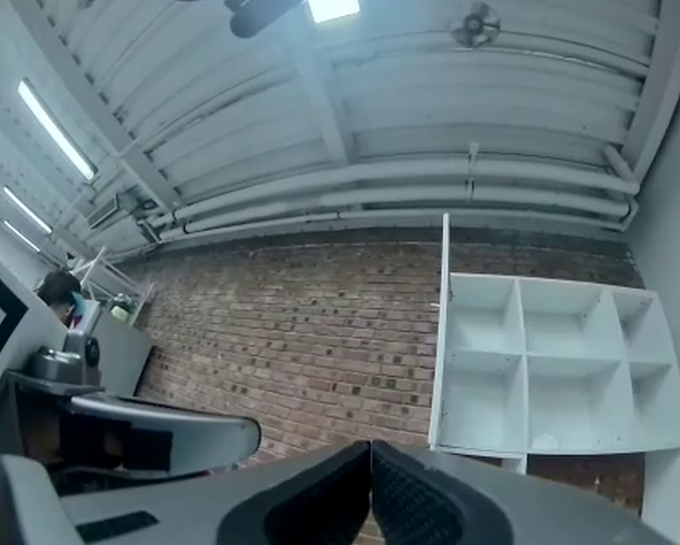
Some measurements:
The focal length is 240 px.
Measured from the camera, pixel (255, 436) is 5.0 inches away.
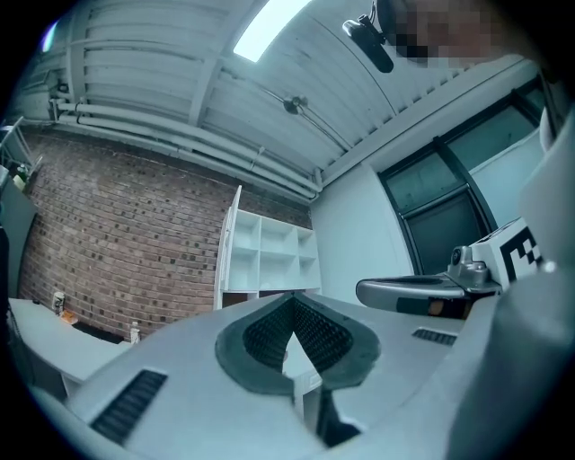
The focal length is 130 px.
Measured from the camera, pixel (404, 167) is 52.8 inches away.
